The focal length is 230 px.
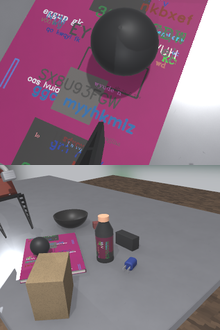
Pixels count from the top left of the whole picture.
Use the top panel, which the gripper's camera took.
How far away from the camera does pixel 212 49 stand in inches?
8.57

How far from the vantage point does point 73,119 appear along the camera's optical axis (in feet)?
0.708

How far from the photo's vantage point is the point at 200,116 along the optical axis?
0.207 m

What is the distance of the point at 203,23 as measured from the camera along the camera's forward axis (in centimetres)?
22.5

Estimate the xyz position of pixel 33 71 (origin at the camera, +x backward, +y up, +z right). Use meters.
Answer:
(-0.233, 0.011, -0.073)

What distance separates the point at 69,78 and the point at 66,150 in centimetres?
6.5

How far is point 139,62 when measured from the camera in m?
0.174

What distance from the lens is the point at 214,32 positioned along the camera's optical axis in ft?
0.724

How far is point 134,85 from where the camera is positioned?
212 millimetres

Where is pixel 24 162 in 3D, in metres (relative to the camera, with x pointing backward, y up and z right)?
(-0.215, -0.068, -0.073)

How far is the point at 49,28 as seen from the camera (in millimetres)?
241
